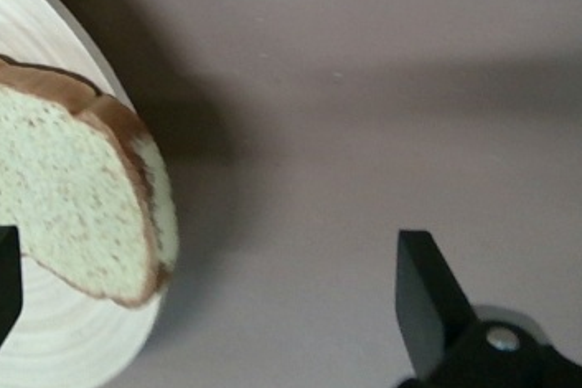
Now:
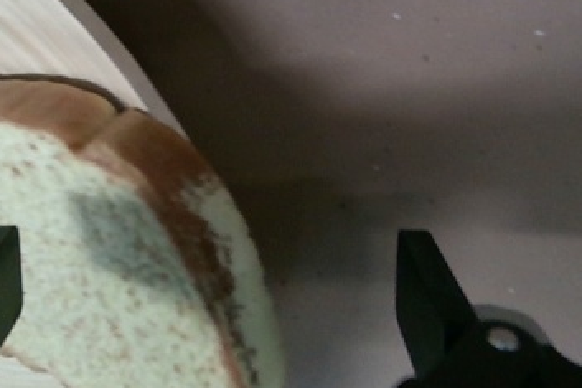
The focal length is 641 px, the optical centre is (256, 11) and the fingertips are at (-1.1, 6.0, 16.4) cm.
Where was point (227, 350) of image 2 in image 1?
[147, 228]
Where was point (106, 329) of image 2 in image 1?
[75, 220]
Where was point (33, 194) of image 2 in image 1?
[40, 138]
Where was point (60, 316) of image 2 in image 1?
[44, 215]
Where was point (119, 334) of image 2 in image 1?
[84, 223]
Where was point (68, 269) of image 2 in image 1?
[56, 184]
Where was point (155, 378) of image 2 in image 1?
[103, 249]
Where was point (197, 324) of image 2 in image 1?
[131, 214]
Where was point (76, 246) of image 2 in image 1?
[64, 170]
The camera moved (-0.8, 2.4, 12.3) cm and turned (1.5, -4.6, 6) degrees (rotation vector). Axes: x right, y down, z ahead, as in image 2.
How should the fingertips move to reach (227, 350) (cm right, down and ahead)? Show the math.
In image 1: (147, 228)
Lens distortion: small
Without the rotation = (147, 228) rotated by (-1.5, 4.6, -6) degrees = (223, 252)
Parallax in y = 252 - 350 = -98 px
Pixels from centre = 252 - 11 = 241 px
Depth = (focal length * move down - pixels from centre * move ahead) / parallax = (641 * 2.4 - 241 * 12.3) / (-98) = (1538.4 - 2964.3) / (-98) = -1425.9 / (-98) = 14.6 cm
Right of the camera = (x - centre x) * depth / focal length = (227 - 256) * 14.6 / 641 = -0.7 cm
Down from the camera = (y - centre y) * depth / focal length = (350 - 11) * 14.6 / 641 = 7.7 cm
From the fingertips = (right, down, depth) - fingertips = (-0.7, 7.7, 14.6) - (-1.1, 6.0, 16.4) = (0.4, 1.7, -1.8) cm
Between the fingers? maybe
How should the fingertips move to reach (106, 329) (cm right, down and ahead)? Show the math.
In image 1: (75, 220)
Lens distortion: small
Without the rotation = (75, 220) rotated by (-1.5, 4.6, -6) degrees = (151, 250)
Parallax in y = 250 - 329 = -79 px
Pixels from centre = 250 - 11 = 239 px
Depth = (focal length * move down - pixels from centre * move ahead) / parallax = (641 * 2.4 - 239 * 12.3) / (-79) = (1538.4 - 2939.7) / (-79) = -1401.3 / (-79) = 17.7 cm
Right of the camera = (x - centre x) * depth / focal length = (106 - 256) * 17.7 / 641 = -4.1 cm
Down from the camera = (y - centre y) * depth / focal length = (329 - 11) * 17.7 / 641 = 8.8 cm
From the fingertips = (right, down, depth) - fingertips = (-4.1, 8.8, 17.7) - (-1.1, 6.0, 16.4) = (-3.0, 2.8, 1.3) cm
Between the fingers? no
